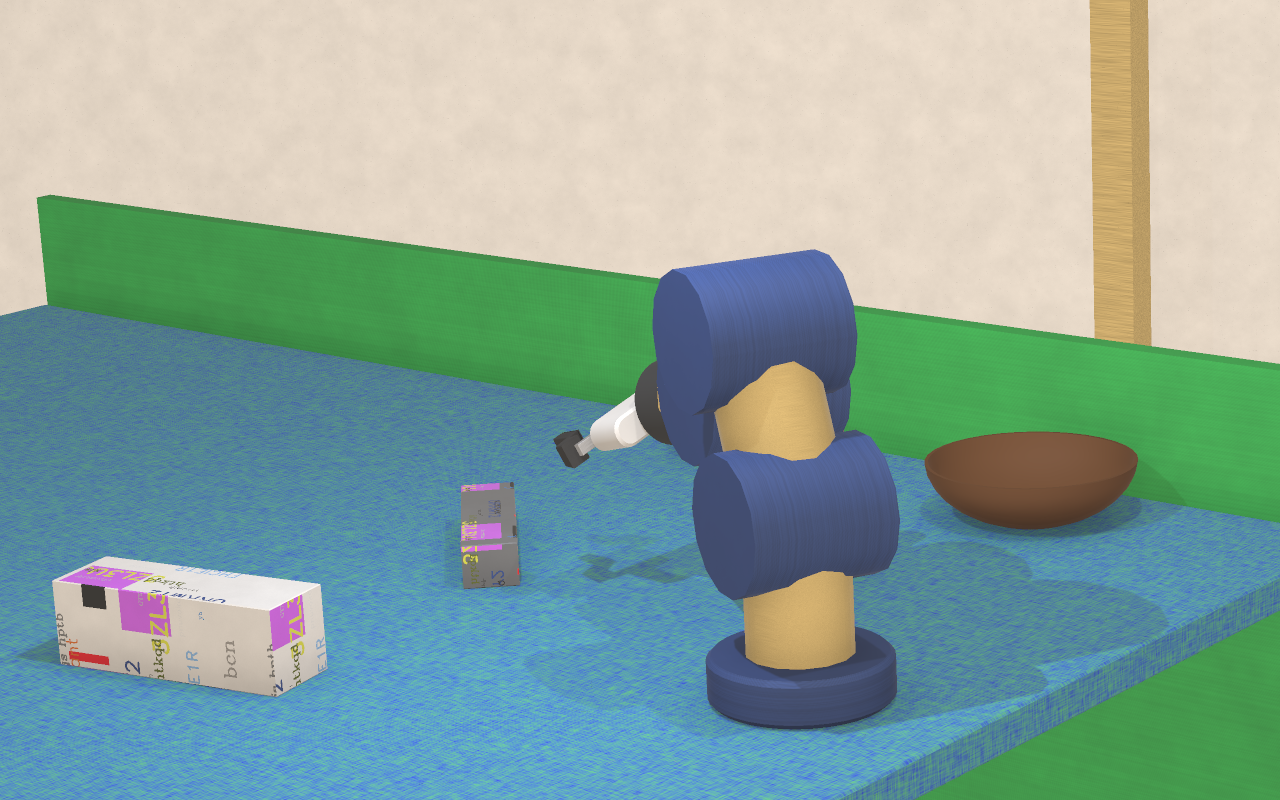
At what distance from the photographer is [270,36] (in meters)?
5.098

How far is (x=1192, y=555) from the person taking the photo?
7.949 feet

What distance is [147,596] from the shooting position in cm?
224.6

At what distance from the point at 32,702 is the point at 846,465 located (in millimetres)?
630

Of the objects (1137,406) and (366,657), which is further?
(1137,406)

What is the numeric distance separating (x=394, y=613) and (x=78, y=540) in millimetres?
382

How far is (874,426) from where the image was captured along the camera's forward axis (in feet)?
9.123

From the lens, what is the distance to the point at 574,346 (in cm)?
302.0

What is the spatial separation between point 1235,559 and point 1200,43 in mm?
2478

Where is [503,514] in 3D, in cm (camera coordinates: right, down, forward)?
(-11.3, 9.5, 250.6)

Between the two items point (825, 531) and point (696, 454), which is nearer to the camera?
point (825, 531)

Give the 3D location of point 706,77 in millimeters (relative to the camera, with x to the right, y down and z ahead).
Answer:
(109, -526, 4946)

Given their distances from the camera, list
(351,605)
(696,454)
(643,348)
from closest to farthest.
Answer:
(696,454)
(351,605)
(643,348)

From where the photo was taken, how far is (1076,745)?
8.872 feet

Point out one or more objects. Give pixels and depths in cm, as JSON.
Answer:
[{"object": "bowl", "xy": [1031, 470], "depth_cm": 261.3}]

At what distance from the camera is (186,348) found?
10.896ft

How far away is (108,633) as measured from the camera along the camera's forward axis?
7.459 feet

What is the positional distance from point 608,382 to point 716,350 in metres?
0.932
